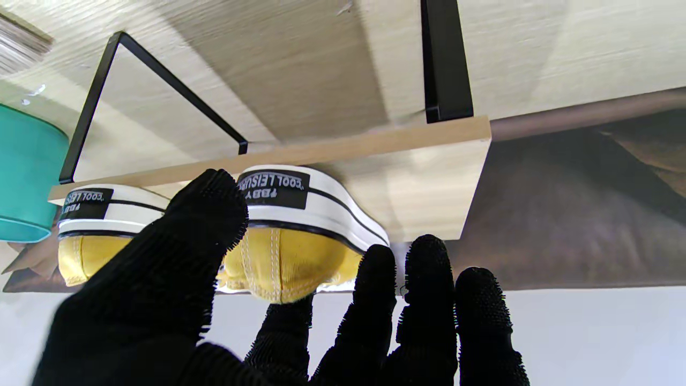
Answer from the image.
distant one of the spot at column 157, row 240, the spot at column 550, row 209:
the spot at column 550, row 209
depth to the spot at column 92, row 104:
9.0 inches
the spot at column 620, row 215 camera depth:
11.0 inches
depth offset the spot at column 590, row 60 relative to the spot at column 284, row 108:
-3.9 inches
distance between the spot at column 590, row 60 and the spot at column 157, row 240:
14.5 inches
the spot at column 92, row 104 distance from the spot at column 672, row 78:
20.5 inches
